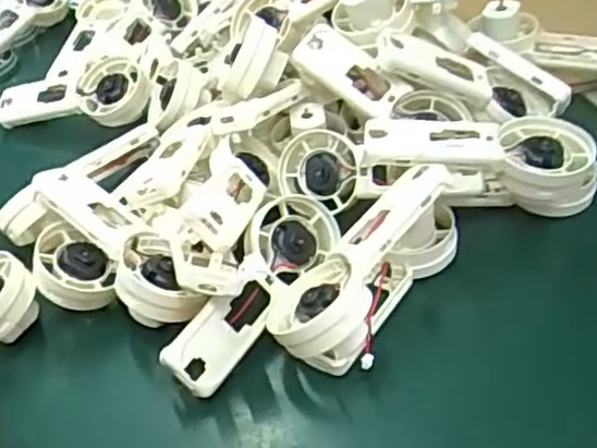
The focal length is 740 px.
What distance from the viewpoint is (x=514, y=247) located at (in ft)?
1.095

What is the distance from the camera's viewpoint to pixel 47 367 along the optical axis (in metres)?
0.306

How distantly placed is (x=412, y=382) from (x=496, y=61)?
0.573ft

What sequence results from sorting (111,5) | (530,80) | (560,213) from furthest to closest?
(111,5) → (530,80) → (560,213)

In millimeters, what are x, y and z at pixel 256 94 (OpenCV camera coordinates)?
(-21, -64, 364)

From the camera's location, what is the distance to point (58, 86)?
17.23 inches

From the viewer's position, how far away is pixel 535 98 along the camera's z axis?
1.192 ft

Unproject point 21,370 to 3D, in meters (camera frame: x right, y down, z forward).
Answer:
(-0.116, 0.061, 0.309)

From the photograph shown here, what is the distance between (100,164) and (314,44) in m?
0.120

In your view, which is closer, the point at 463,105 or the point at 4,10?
the point at 463,105

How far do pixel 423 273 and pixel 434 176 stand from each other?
44 mm

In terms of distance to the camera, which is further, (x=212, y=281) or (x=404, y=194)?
(x=404, y=194)

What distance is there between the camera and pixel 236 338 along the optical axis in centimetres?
28.7

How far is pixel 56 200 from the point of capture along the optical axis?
32.1 centimetres

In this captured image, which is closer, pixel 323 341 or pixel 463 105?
pixel 323 341

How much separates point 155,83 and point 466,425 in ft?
0.904

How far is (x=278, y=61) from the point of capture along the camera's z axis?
360 millimetres

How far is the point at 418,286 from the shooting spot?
1.036ft

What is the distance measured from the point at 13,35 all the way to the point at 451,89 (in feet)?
1.063

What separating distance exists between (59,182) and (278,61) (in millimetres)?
118

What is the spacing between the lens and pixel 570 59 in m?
0.383

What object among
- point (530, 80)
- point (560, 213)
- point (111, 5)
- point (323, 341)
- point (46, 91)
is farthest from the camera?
point (111, 5)

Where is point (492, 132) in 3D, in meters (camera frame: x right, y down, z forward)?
(0.081, -0.038, 0.309)
